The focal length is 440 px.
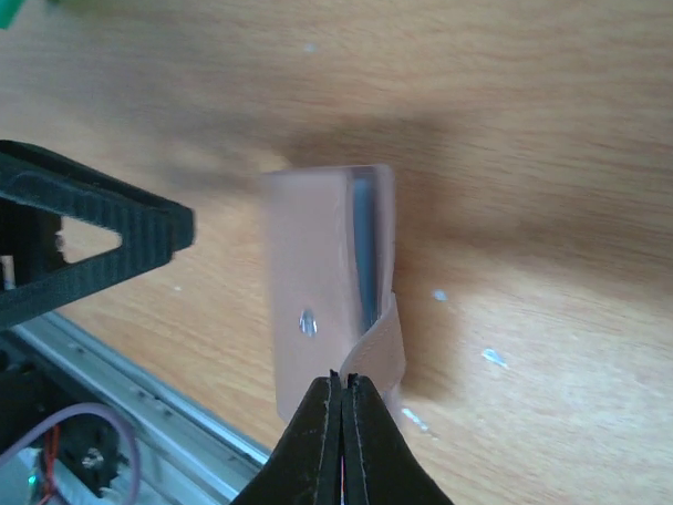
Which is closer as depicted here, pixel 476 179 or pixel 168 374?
pixel 476 179

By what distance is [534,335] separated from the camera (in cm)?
15.3

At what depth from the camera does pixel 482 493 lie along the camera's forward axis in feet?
0.563

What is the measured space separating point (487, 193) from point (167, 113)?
0.181m

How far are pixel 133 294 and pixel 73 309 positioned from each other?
0.081 m

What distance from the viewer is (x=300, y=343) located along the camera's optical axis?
158 millimetres

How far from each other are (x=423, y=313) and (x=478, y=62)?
0.096 meters

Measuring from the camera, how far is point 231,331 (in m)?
0.236

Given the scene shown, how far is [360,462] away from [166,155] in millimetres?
227

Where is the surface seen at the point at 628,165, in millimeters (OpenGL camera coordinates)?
(90, 27, -131)

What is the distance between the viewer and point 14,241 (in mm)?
174

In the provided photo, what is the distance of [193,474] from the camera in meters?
0.272

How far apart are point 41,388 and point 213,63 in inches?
11.28

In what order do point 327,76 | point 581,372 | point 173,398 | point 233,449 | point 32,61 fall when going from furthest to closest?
point 32,61
point 173,398
point 233,449
point 327,76
point 581,372

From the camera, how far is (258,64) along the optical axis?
0.664 feet

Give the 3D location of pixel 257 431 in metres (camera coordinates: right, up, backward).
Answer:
(-0.043, -0.097, -0.236)

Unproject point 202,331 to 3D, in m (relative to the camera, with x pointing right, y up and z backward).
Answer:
(-0.077, -0.045, -0.250)

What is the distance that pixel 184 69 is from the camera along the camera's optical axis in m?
0.230

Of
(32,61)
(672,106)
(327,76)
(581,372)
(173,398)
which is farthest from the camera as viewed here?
(32,61)

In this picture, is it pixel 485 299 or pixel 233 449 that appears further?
pixel 233 449

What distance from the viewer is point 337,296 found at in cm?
14.1

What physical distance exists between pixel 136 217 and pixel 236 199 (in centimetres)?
9.6
